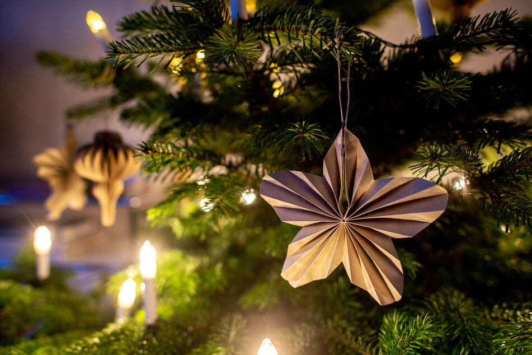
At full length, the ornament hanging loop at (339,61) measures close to 73 millimetres.
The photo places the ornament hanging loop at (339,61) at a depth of 254 millimetres.
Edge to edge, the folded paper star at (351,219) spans 122 millimetres.
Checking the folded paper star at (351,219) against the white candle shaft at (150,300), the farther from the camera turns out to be the white candle shaft.
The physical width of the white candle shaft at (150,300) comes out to 15 millimetres.
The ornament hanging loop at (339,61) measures 9 millimetres across.
